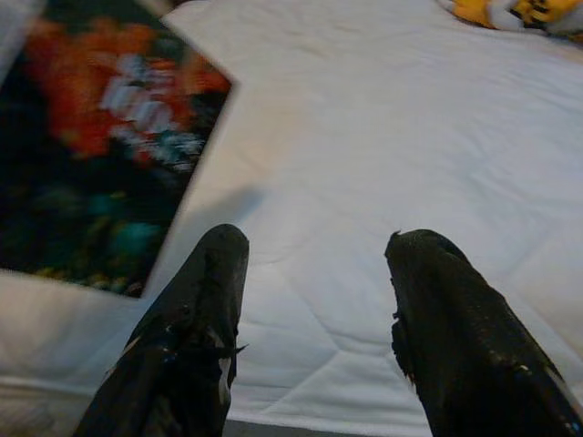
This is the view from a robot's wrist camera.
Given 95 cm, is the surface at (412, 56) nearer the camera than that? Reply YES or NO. YES
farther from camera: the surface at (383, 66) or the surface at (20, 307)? the surface at (383, 66)
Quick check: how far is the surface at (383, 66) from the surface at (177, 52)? 42.3 cm
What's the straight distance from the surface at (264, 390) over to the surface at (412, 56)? 55.5 cm
